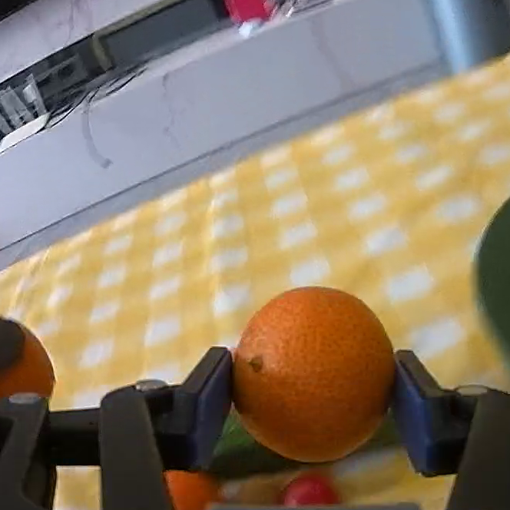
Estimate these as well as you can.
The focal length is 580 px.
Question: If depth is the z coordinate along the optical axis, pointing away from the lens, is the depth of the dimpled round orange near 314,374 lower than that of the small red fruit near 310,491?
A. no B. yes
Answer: B. yes

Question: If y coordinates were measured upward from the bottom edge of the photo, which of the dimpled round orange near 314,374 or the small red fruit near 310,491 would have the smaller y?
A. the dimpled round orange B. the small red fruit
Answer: B. the small red fruit

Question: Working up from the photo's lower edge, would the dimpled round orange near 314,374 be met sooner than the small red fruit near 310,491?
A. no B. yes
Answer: A. no

